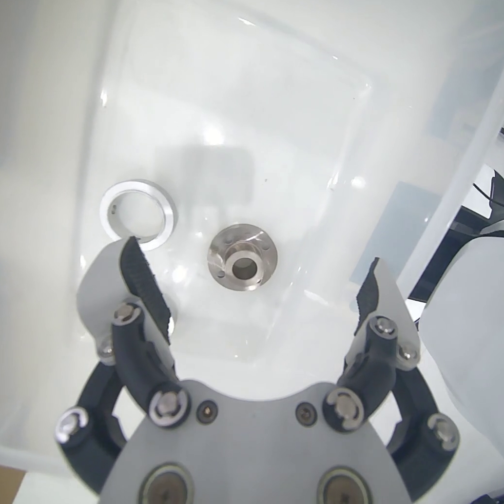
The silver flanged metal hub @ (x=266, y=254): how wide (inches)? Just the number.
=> 2.3
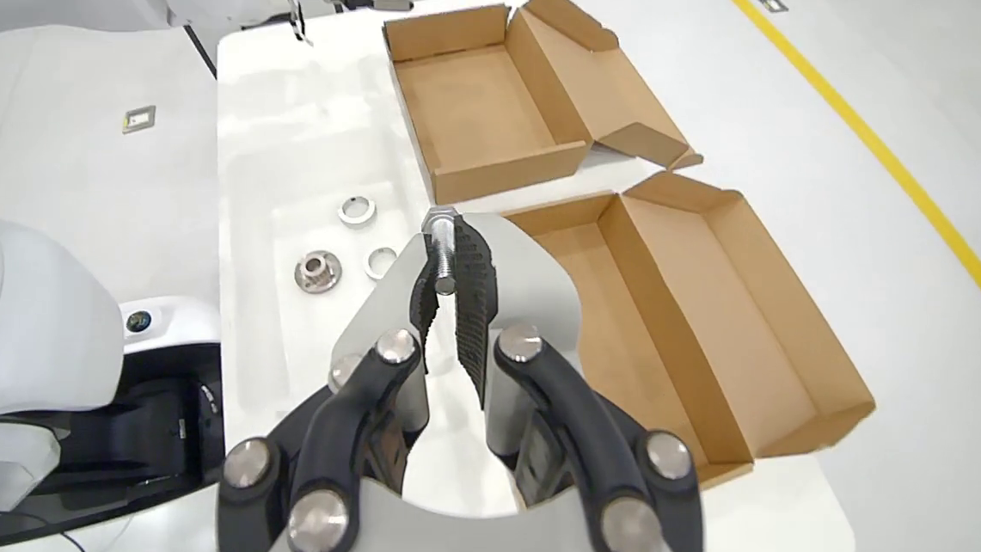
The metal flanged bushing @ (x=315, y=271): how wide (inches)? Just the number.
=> 2.1
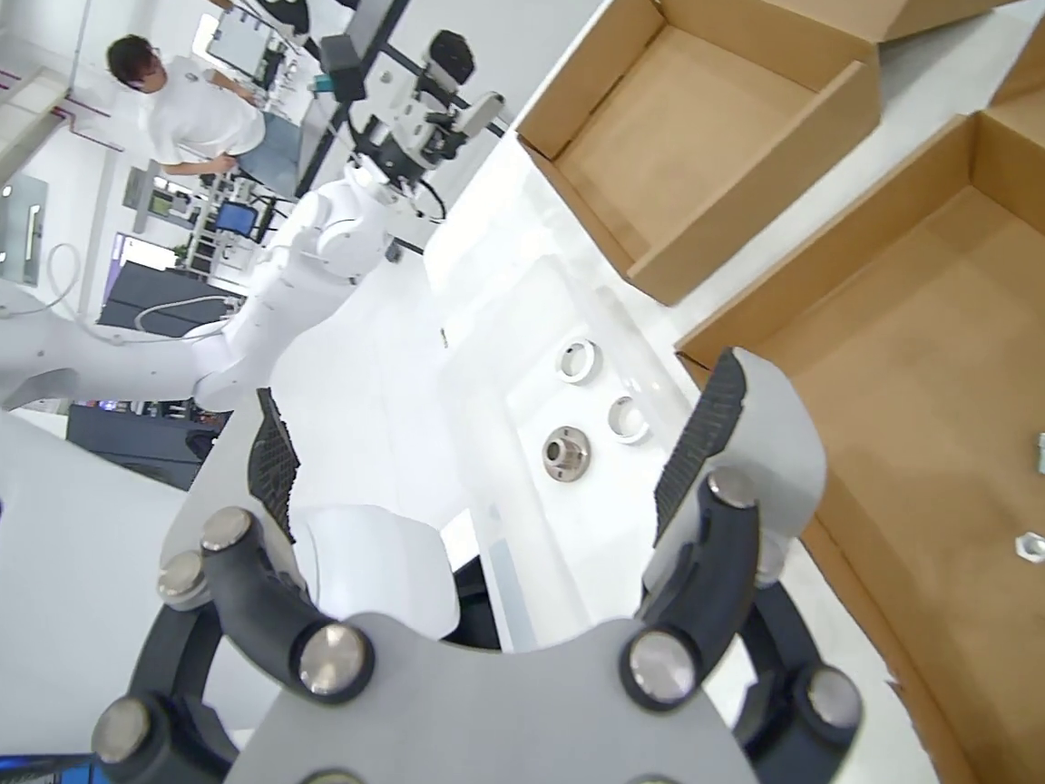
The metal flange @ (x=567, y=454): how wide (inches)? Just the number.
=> 2.0
